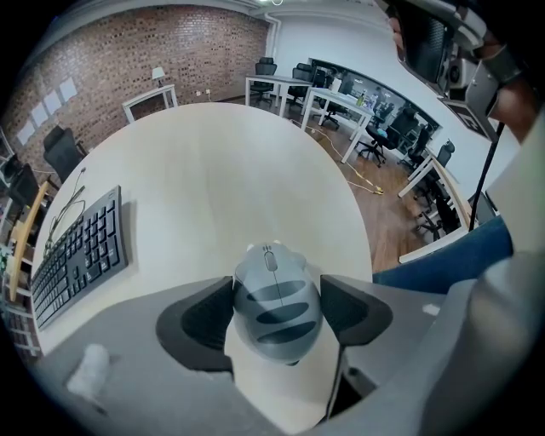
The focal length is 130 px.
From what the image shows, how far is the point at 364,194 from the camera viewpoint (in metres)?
1.33

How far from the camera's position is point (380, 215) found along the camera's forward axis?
1.19 metres

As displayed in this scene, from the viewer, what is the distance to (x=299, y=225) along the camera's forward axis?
0.515ft

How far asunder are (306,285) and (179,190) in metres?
0.20

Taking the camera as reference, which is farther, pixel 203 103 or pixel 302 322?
pixel 203 103

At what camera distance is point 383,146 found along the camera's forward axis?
7.841 feet

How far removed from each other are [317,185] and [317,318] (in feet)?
0.57

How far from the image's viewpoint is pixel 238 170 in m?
0.19

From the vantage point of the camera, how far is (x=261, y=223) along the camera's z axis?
15.2cm

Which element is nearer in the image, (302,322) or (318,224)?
(302,322)

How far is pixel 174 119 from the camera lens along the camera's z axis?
297 mm

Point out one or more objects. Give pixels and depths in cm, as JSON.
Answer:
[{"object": "grey mouse", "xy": [274, 303], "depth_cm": 7.1}]

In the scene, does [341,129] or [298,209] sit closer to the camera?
[298,209]

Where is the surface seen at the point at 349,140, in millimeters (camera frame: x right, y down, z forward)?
(1446, -1397, 2093)

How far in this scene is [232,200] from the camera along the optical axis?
0.532 feet

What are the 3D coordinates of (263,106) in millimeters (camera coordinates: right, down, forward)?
(-267, -2474, 2483)

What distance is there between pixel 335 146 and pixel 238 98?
9.841 feet

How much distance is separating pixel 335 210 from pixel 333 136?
8.417ft
